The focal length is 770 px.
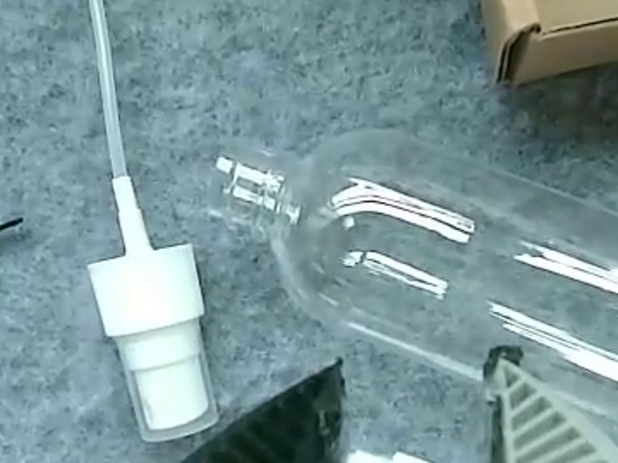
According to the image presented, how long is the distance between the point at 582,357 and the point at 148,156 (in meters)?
0.109

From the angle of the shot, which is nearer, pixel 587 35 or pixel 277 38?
pixel 587 35

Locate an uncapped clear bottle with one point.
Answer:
[521,295]

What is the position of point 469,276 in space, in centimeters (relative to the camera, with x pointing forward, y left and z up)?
(17.1, -3.6, -1.0)

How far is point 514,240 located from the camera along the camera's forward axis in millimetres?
169

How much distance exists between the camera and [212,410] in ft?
0.588

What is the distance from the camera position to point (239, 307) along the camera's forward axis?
0.595 ft

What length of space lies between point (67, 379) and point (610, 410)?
0.415ft

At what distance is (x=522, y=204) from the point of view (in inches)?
6.64

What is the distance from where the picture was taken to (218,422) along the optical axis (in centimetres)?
18.2

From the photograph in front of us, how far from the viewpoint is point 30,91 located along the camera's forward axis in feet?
0.627

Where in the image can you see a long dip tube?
(100, 55)

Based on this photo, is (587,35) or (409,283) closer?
(587,35)

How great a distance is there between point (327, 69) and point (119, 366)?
3.35 inches

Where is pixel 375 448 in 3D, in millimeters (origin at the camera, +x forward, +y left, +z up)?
(176, -15, -50)

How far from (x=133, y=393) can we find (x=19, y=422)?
3.6 centimetres

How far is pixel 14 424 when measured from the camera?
0.632 feet

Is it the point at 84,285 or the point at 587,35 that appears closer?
the point at 587,35

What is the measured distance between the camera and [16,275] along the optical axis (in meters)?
0.192
